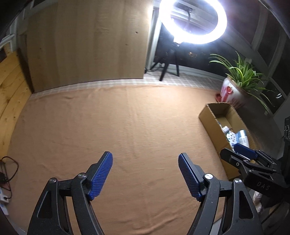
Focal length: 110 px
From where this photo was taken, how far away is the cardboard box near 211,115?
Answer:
Its depth is about 303 millimetres.
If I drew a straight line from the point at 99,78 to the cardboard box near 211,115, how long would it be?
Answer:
About 447 millimetres apart.
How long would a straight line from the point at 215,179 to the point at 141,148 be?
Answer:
Estimated: 219 millimetres.
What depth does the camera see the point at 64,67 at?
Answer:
I'd say 330 millimetres.
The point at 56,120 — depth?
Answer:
It's roughly 274 millimetres from the lens.
